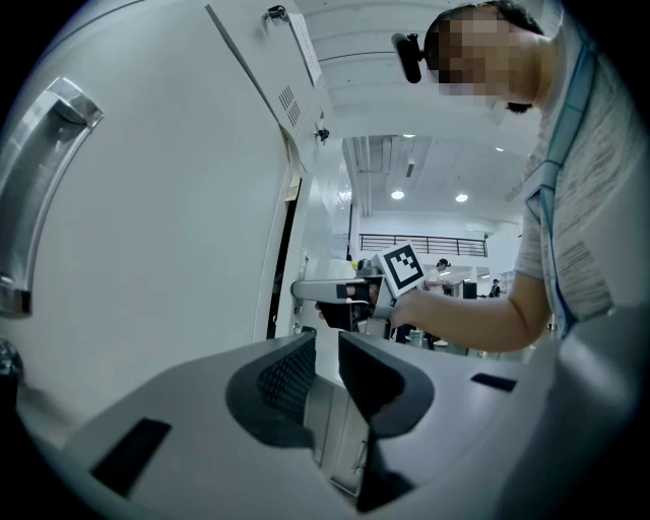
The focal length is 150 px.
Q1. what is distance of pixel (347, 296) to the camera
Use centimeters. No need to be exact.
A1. 20 cm

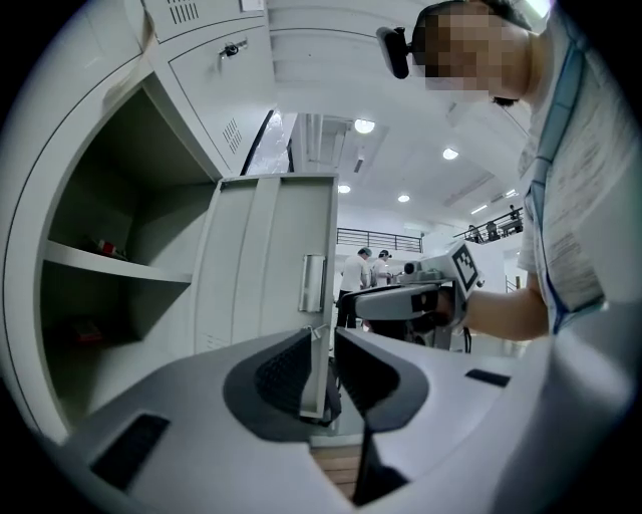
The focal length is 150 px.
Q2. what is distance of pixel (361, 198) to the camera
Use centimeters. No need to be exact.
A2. 555 cm

